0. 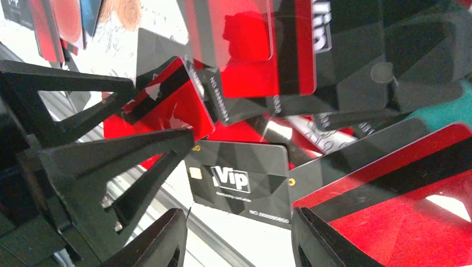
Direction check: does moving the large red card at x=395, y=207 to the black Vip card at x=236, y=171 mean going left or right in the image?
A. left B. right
A
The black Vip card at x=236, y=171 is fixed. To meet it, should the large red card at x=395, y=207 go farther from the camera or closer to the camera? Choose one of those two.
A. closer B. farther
B
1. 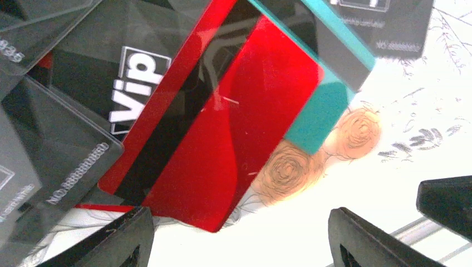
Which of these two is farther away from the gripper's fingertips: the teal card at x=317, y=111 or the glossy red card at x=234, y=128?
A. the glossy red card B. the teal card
B
